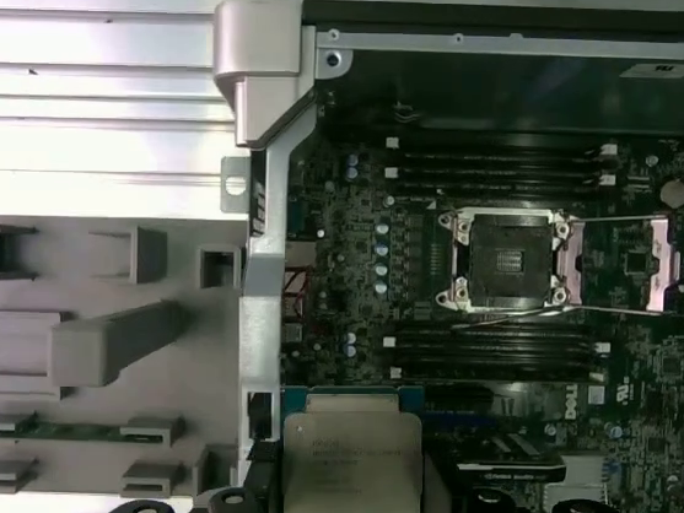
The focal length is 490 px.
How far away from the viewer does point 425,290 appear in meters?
0.35

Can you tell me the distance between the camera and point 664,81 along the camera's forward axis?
0.810 ft

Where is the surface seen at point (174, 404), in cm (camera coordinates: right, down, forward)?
(-12.4, 11.0, 35.2)

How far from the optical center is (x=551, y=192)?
353 mm

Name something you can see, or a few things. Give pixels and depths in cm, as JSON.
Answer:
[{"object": "cpu", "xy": [348, 473], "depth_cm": 14.3}, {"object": "tray", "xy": [90, 343], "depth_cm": 21.5}, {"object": "socket", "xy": [506, 258], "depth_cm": 35.1}]

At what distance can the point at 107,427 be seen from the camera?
34.7 cm

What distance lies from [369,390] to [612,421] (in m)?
0.29

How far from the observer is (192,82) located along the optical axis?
0.36 metres

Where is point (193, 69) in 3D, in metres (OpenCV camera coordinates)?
(-0.110, -0.138, 0.358)

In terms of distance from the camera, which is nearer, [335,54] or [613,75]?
[335,54]

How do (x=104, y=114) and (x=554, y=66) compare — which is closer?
(x=554, y=66)

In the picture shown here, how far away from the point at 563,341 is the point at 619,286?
58mm

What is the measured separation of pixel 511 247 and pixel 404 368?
0.380ft

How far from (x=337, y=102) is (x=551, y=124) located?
15.3 cm

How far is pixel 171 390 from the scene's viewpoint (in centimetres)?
35.2

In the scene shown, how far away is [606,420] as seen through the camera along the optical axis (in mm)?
356

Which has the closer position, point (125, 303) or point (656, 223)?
point (656, 223)

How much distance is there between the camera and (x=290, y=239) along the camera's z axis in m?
0.32
